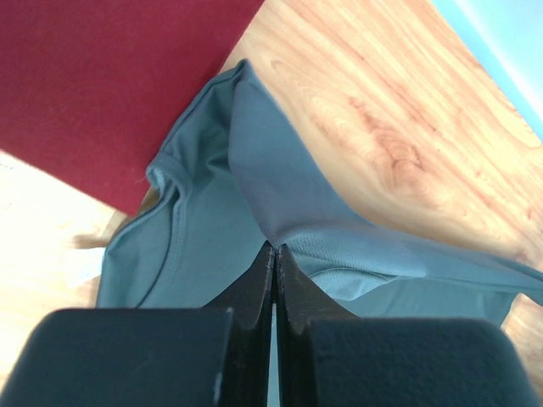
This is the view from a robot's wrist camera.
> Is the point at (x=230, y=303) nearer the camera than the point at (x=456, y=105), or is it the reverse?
The point at (x=230, y=303)
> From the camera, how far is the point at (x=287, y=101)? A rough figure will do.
About 285 millimetres
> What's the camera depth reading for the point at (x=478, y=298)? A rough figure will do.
About 467 millimetres
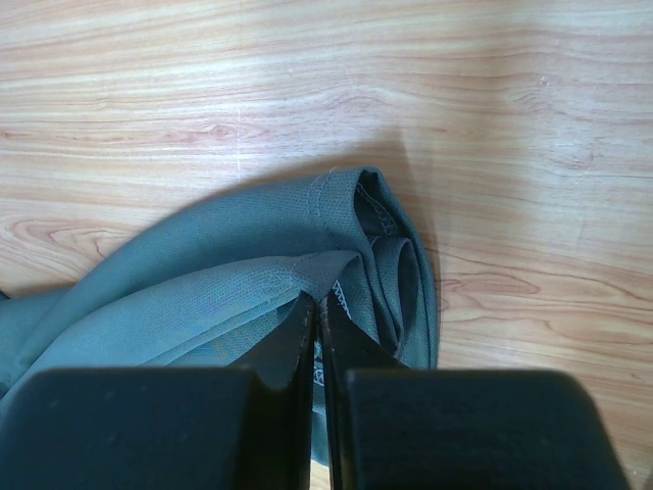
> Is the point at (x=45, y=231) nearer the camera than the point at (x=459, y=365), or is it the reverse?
The point at (x=459, y=365)
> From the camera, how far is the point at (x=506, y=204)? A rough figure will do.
About 146 millimetres
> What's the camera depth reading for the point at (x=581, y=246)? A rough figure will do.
About 145 millimetres
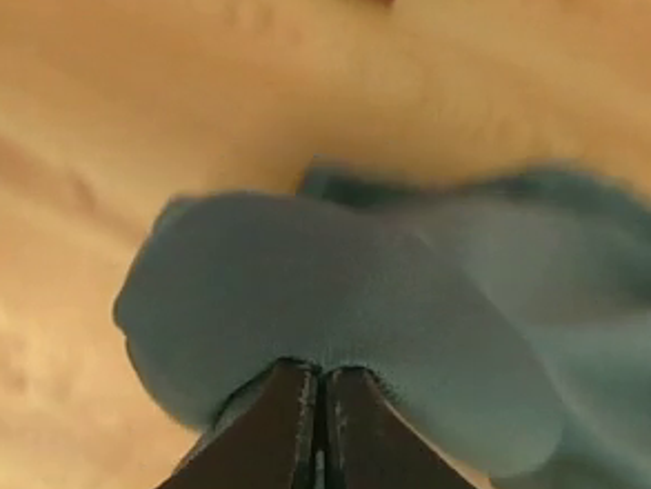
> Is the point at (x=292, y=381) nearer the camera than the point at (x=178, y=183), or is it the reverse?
The point at (x=292, y=381)
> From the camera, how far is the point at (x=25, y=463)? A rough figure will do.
About 404 millimetres
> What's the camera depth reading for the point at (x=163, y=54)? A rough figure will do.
About 424 millimetres
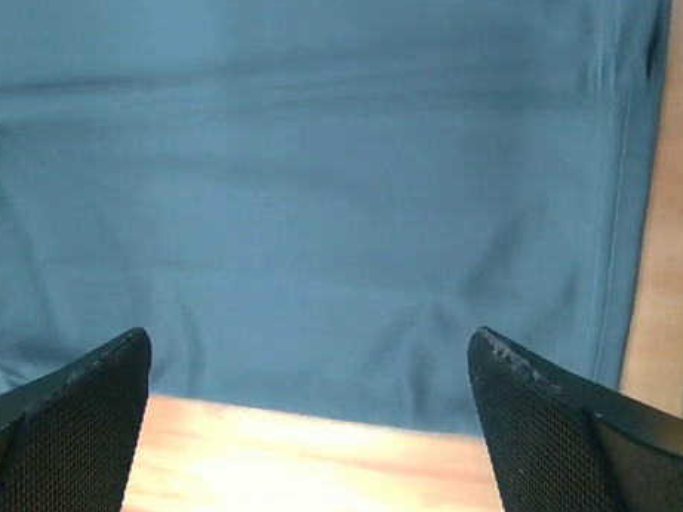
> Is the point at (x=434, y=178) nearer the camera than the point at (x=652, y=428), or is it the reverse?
The point at (x=652, y=428)
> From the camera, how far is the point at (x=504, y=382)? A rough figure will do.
About 127 millimetres
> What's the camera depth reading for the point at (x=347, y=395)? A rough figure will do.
About 352 millimetres
